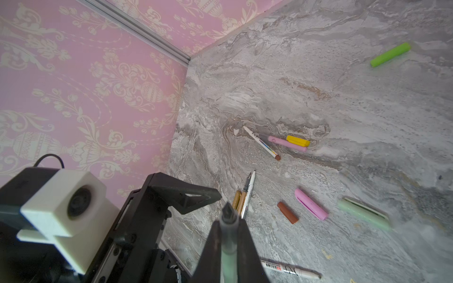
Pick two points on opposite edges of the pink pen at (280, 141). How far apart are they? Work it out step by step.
Actual size ≈ 10.9 cm
Edge pixels: (257, 135), (306, 149)
Apparent size = √((306 − 257)² + (149 − 135)²) = 51 px
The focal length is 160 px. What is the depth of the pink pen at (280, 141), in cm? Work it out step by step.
Depth = focal length × actual size / apparent size = 160 × 10.9 / 51 = 34.2 cm
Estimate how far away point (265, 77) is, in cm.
40.4
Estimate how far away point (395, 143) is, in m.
0.217
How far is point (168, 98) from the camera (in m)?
0.757
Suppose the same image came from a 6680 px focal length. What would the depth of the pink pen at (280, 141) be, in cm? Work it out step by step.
Depth = focal length × actual size / apparent size = 6680 × 10.9 / 51 = 1427.7 cm
